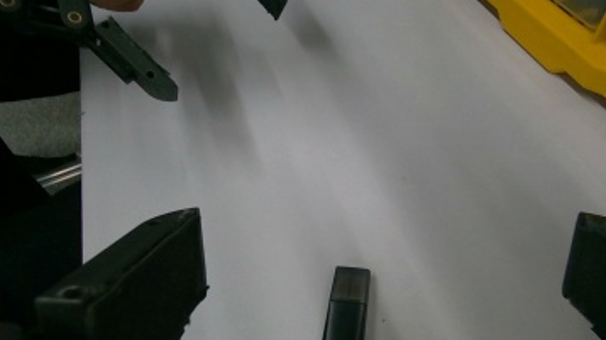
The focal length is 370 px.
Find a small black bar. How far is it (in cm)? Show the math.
Pixel: (344, 337)
Opposite edges: (323, 330), (363, 334)
Size in pixels = √((363 − 323)² + (334 − 330)²) = 40 px
True size ≈ 1.7 cm
Depth = focal length × true size / size in pixels = 370 × 1.7 / 40 = 15.7 cm
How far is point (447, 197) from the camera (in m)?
0.185
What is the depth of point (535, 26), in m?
0.210
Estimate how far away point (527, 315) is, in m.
0.152
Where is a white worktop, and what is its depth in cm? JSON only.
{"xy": [395, 159], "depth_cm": 20.1}
